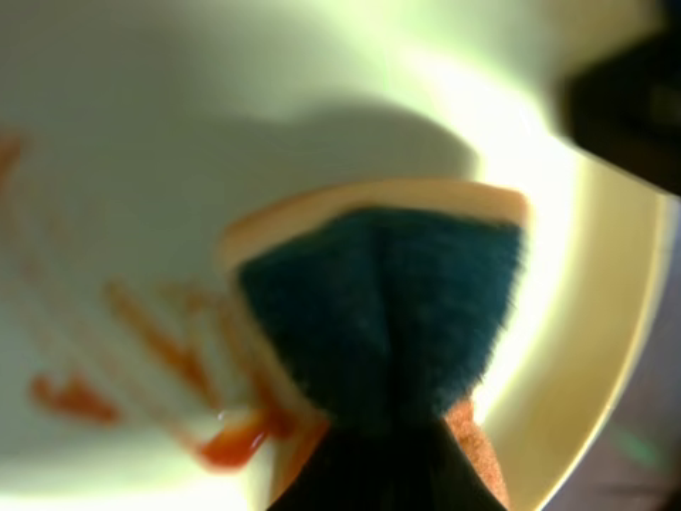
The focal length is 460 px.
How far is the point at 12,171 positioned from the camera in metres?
0.09

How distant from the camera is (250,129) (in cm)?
9.6

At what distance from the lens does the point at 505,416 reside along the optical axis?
14.1cm

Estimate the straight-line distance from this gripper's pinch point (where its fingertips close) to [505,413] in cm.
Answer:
6.5

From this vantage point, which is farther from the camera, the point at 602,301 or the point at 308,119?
the point at 602,301

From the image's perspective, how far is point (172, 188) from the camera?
0.10 meters

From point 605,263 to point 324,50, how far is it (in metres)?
0.10

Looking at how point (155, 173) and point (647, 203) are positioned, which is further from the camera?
point (647, 203)

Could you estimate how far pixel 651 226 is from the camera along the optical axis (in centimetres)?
11.7

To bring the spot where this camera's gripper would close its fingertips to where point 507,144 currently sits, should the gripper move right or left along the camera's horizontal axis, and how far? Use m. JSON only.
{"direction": "right", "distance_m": 0.031}

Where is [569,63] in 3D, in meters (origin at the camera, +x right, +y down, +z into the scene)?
(0.047, -0.040, 0.090)

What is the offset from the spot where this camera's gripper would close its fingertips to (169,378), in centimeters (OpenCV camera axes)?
(-4.7, -0.7, 1.1)

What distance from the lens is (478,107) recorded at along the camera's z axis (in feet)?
0.33

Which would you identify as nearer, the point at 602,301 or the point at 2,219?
the point at 2,219

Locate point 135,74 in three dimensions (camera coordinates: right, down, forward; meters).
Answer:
(-0.037, -0.033, 0.087)

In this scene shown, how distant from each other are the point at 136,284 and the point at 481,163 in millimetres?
81

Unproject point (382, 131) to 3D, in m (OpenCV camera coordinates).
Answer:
(0.010, -0.028, 0.103)

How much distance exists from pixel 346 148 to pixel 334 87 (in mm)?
13

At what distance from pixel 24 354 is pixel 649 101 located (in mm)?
127

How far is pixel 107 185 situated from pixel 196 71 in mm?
27

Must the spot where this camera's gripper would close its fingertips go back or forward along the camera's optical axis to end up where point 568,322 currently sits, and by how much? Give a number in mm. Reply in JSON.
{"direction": "forward", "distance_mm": 37}

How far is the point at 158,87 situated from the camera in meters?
0.09

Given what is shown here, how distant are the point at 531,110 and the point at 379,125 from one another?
0.03 metres

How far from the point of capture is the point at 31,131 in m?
0.09

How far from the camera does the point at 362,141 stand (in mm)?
103
